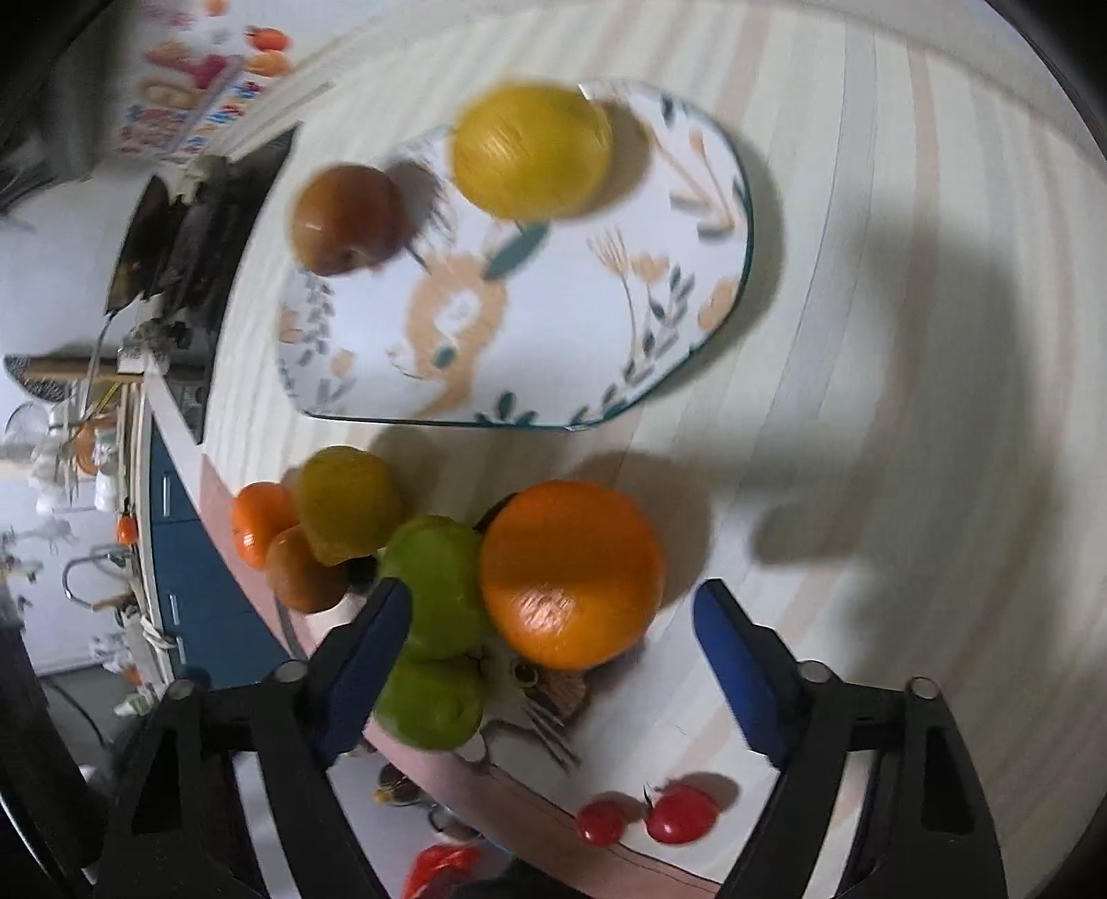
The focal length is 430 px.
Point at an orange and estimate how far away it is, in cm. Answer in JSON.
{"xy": [571, 557], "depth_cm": 12.4}
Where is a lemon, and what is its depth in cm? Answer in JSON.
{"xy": [532, 148], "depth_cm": 11.2}
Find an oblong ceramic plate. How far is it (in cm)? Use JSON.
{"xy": [497, 323], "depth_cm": 17.8}
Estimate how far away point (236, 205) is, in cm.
35.2
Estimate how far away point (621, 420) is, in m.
0.163
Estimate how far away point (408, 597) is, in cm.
11.1
